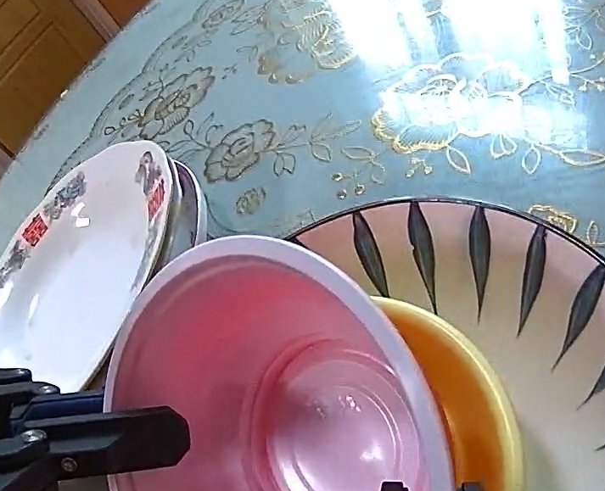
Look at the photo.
How much farther the point at (176, 1) is than the point at (179, 330) from the camera: 55 centimetres.
From the viewpoint of this photo, the point at (189, 290) is 14 centimetres away.
The point at (329, 332) appears at a camera distance of 15 centimetres.
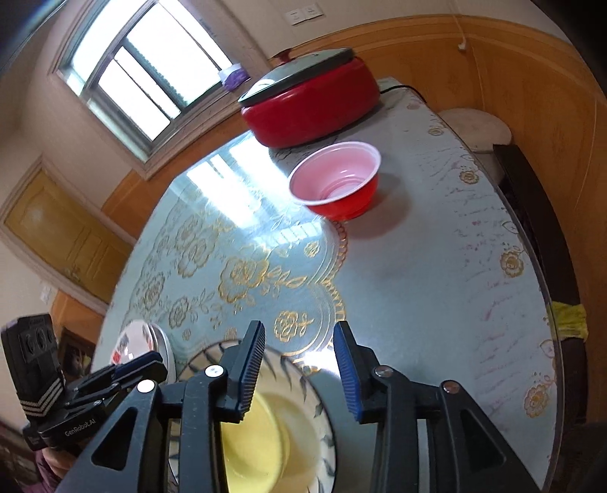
From the viewpoint of this photo, the point at (329, 272) is 25 centimetres away.
The point at (421, 167) appears at a camera distance of 26 centimetres.
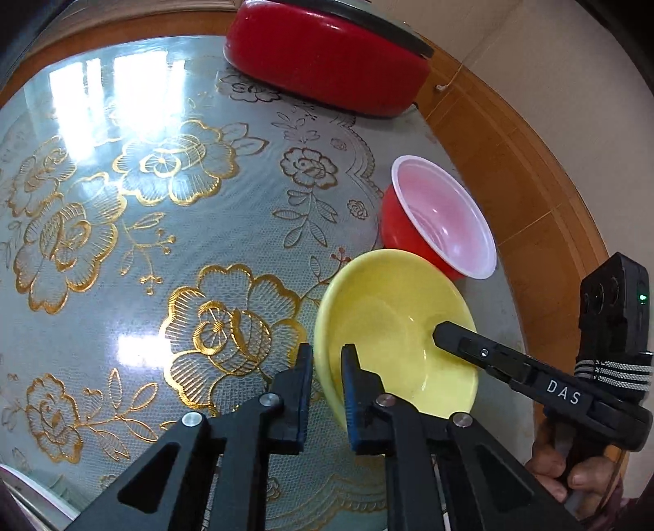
From the viewpoint of this photo, the point at (458, 273) is 15 centimetres away.
The point at (412, 117) appears at a camera distance of 39 centimetres.
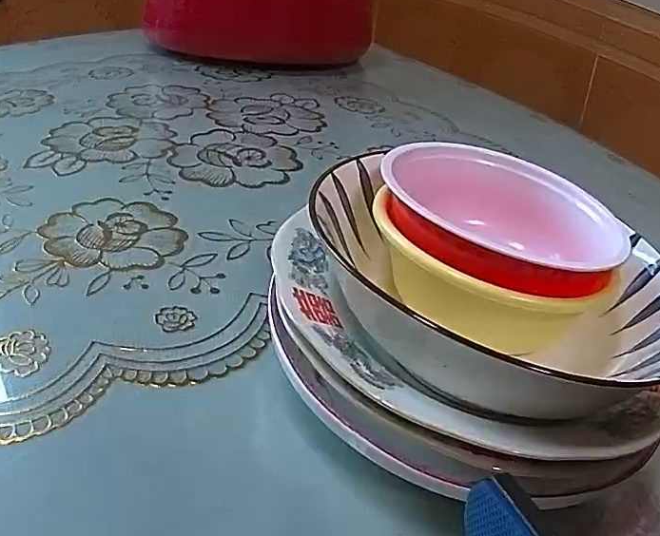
From the viewpoint of this photo, the point at (446, 217) is 28 centimetres away.
The point at (450, 9) appears at a camera distance of 159 centimetres.
